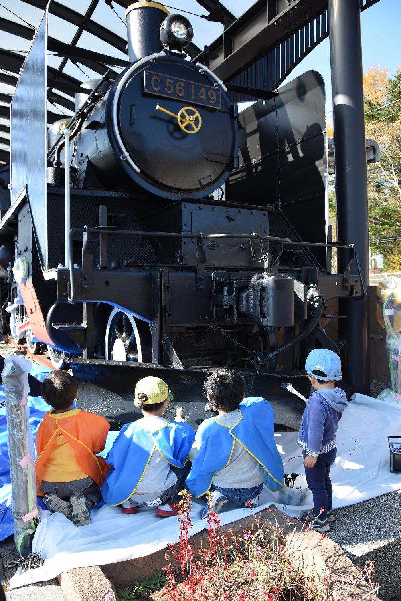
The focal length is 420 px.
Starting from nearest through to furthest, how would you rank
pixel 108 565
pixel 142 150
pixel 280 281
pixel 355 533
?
pixel 108 565, pixel 355 533, pixel 280 281, pixel 142 150

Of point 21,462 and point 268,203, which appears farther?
point 268,203

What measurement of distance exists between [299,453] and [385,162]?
63.5 ft

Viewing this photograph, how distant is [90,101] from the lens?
3.63 metres

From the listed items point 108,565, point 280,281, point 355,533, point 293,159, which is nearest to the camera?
point 108,565

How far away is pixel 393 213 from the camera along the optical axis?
1859 centimetres

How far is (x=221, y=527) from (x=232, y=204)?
7.77 feet

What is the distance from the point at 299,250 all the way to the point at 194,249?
1316 millimetres

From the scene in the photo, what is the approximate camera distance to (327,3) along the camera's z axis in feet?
13.8

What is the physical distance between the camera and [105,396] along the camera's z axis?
8.84 ft

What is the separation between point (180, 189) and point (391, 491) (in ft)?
8.64

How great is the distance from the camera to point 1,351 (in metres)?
6.36

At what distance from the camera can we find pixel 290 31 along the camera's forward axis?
4.60 metres

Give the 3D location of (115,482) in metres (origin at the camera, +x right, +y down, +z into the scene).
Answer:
(-0.39, 0.84, 1.92)

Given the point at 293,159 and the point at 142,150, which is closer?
the point at 142,150

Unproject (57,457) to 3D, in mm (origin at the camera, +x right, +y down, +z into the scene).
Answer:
(-673, 740, 1956)

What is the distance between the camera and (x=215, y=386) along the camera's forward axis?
1.97 m

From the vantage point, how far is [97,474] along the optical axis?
2.06 m

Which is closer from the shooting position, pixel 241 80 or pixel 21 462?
pixel 21 462

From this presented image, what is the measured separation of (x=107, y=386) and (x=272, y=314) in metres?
1.15

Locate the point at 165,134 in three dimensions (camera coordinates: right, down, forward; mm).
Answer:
(-287, -1348, 3363)

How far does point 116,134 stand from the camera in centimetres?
321

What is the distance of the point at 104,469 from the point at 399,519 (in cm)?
146
